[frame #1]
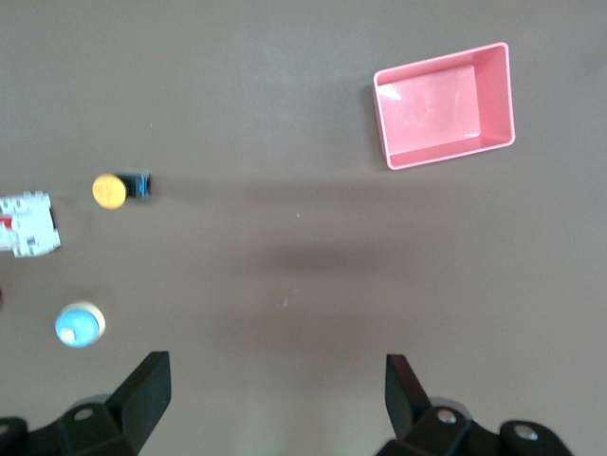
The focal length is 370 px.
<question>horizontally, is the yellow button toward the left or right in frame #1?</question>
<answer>left</answer>
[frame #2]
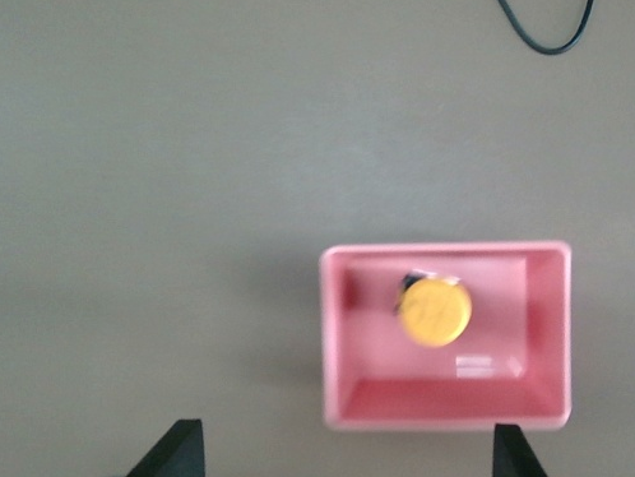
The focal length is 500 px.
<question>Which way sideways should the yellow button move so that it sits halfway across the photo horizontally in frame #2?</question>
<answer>left</answer>
